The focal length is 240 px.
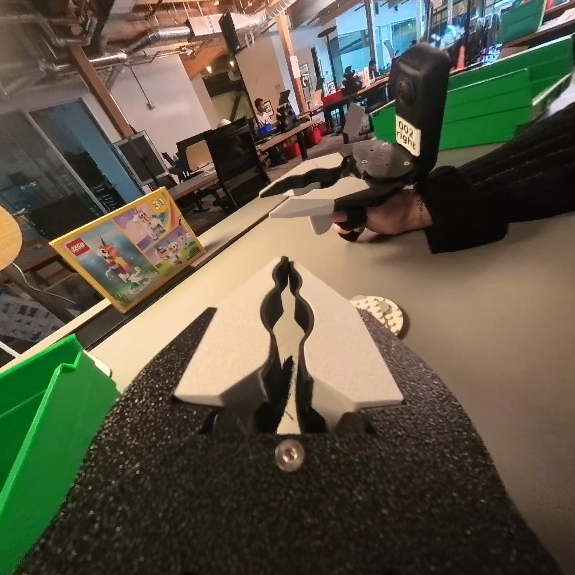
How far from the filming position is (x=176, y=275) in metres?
0.47

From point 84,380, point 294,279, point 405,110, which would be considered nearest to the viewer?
point 294,279

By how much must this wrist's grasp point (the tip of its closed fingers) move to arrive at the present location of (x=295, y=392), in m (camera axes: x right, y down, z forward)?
(0.006, 0.100, 0.042)

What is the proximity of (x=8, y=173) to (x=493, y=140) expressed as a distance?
6.38 m

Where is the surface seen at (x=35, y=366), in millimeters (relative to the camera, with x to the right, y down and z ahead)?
(-180, 56, 172)

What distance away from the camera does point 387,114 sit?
0.54 metres

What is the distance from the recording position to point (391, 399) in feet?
0.21

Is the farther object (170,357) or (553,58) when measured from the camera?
(553,58)

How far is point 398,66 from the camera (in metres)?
0.20

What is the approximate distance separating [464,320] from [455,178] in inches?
6.52

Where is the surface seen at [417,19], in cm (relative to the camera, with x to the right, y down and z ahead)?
(253.4, -521.0, 468.6)

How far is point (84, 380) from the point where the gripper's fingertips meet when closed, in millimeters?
156

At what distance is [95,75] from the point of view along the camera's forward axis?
3.67 meters

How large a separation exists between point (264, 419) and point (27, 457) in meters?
0.13

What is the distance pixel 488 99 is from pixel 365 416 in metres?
0.59

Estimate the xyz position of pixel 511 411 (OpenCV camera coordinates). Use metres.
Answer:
(0.129, 0.072, 0.139)

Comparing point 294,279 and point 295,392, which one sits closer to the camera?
point 294,279

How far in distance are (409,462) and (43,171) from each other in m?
6.51

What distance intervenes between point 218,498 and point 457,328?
20.6 cm

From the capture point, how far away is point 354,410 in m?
0.06

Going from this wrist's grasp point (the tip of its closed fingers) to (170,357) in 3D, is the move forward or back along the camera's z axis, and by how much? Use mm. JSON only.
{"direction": "back", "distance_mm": 77}

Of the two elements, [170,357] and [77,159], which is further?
[77,159]

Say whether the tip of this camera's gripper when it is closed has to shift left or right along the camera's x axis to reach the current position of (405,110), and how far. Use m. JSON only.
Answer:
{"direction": "right", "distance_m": 0.109}

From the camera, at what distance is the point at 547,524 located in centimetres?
10.5

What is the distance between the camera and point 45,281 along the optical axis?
3530 millimetres

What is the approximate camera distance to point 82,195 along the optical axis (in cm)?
486.0

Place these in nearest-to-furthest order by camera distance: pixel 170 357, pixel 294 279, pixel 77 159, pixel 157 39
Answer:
pixel 170 357 → pixel 294 279 → pixel 157 39 → pixel 77 159
